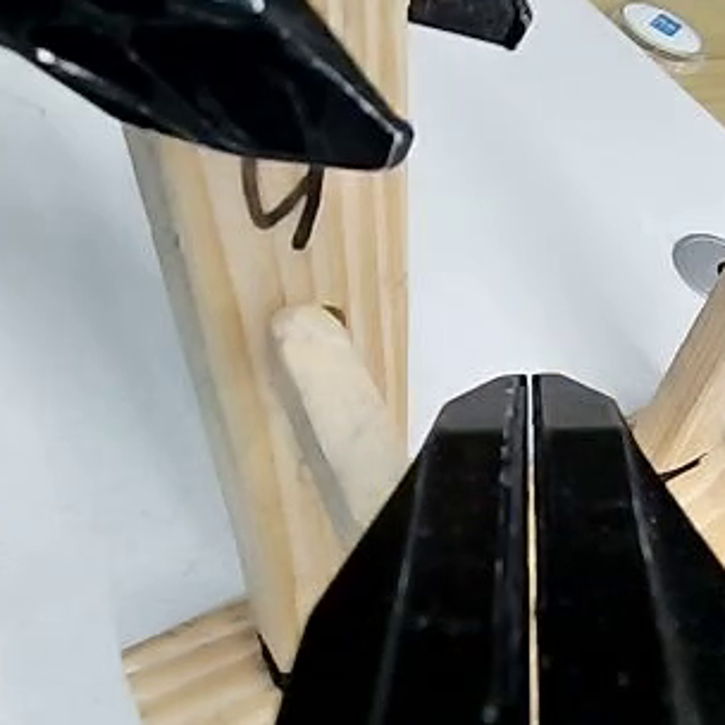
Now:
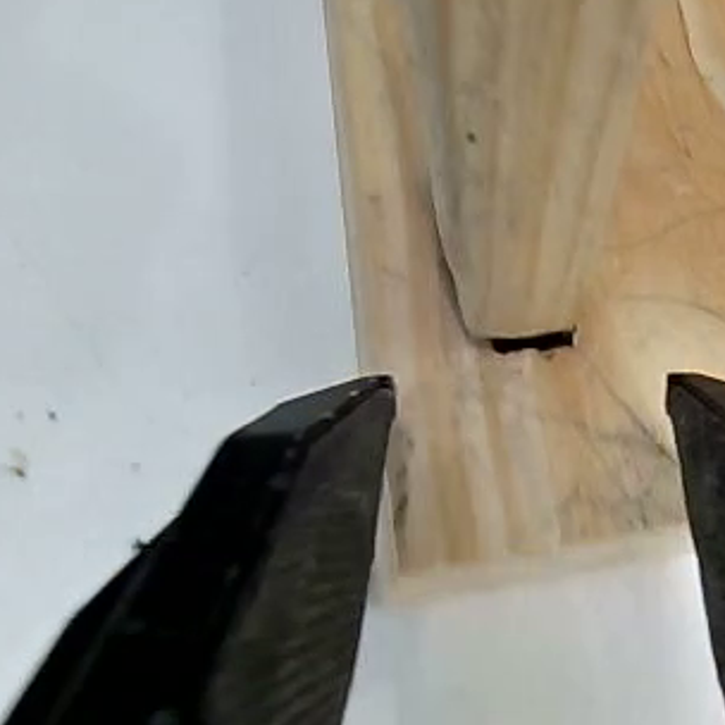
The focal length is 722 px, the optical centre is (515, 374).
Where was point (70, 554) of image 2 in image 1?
out of view
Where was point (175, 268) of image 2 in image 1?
out of view
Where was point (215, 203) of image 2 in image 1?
out of view
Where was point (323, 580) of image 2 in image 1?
on the gripper
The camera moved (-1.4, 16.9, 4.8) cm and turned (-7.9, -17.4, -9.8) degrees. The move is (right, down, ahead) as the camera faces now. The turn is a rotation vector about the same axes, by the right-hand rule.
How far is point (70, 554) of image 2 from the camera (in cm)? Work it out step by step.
Same point in image 1: out of view, so can't triangulate
Estimated depth ≈ 11.7 cm
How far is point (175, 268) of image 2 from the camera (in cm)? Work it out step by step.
Same point in image 1: out of view, so can't triangulate
Estimated depth ≈ 14.1 cm
